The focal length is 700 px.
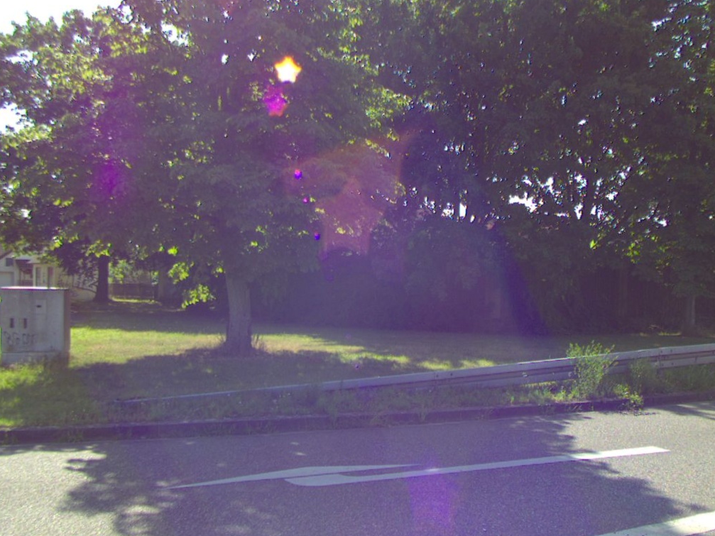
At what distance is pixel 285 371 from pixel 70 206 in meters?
5.05

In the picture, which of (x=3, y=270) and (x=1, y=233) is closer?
(x=1, y=233)

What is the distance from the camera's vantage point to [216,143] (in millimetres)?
13713

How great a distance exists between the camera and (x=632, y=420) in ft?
28.8

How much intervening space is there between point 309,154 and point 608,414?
615 centimetres

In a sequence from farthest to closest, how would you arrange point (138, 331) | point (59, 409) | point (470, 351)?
point (138, 331) > point (470, 351) > point (59, 409)

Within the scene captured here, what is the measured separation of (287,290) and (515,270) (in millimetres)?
7723

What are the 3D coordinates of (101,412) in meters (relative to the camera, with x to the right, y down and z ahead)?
(-2.91, 1.58, 7.86)

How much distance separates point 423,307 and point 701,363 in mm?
12590

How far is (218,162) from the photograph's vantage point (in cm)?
1224

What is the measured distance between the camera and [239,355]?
41.8 feet

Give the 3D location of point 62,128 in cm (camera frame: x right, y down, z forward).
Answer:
(-485, -219, 1150)

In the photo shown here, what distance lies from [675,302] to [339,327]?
1354 cm

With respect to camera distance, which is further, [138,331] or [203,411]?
[138,331]

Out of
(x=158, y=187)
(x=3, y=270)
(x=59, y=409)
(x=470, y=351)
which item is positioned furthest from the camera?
(x=3, y=270)

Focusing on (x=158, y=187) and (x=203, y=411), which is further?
(x=158, y=187)

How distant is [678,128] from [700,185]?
319 cm

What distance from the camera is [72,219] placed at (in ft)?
43.4

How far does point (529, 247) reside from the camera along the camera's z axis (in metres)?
19.4

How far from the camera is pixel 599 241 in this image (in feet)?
71.1

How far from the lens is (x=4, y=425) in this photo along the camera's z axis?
731cm

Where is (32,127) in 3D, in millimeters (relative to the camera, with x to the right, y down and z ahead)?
(-5658, -2355, 12188)

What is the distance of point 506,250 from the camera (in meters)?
23.3
